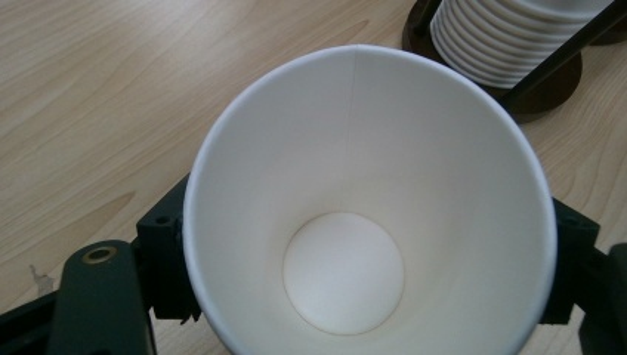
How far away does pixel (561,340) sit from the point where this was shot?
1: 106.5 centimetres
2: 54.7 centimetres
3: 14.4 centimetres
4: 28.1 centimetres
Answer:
3: 14.4 centimetres
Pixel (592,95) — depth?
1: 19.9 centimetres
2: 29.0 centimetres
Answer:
1: 19.9 centimetres
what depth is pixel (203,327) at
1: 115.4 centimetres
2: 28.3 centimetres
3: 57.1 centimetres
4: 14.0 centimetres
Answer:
4: 14.0 centimetres
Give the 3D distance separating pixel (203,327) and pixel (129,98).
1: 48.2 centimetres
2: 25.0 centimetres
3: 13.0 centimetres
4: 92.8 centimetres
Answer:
3: 13.0 centimetres
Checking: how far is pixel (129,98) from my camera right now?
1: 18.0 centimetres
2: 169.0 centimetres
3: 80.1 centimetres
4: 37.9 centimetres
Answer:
1: 18.0 centimetres
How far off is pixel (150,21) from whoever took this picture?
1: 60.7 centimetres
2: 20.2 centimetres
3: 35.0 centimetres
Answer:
2: 20.2 centimetres
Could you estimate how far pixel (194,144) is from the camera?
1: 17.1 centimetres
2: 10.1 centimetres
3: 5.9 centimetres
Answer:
1: 17.1 centimetres
